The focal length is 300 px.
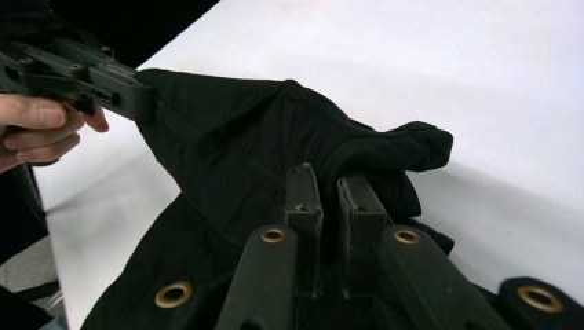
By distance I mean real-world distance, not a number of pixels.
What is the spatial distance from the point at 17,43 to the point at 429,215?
10.87 inches

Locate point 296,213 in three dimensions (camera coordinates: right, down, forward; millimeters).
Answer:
(1, 12, 76)

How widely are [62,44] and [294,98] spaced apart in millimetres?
169

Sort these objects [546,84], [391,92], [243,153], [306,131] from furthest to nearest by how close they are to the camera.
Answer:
[391,92]
[546,84]
[243,153]
[306,131]

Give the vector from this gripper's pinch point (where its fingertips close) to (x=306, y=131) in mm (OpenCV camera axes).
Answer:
(-2, -22, 26)

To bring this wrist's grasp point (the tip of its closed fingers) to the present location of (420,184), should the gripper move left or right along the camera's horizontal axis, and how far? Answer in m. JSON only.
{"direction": "right", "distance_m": 0.079}

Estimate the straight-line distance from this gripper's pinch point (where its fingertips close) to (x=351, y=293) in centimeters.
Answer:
4.5

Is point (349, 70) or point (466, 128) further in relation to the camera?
point (349, 70)

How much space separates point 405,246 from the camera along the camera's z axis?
0.064m

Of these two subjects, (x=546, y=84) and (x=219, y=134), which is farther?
(x=546, y=84)

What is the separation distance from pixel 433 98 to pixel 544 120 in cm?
7.5

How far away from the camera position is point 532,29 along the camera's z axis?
0.249 m

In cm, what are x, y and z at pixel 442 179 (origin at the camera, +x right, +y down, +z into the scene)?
(10.1, 1.0, 20.0)

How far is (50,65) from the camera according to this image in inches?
6.90

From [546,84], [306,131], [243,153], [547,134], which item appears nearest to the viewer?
[306,131]

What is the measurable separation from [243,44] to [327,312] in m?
0.389

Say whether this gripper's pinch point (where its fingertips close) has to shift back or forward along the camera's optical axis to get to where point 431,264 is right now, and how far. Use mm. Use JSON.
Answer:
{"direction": "back", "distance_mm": 54}

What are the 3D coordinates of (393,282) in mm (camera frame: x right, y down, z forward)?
(20, 24, 60)

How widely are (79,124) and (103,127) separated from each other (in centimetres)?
2.4

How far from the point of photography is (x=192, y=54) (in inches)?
19.41

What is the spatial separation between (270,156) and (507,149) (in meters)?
0.157

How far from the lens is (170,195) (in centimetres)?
29.8

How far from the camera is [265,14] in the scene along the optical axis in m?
0.476

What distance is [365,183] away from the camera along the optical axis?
0.294 feet

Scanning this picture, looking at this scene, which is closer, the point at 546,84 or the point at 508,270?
the point at 508,270

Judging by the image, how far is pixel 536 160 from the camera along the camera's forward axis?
7.23 inches

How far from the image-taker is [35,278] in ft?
4.052
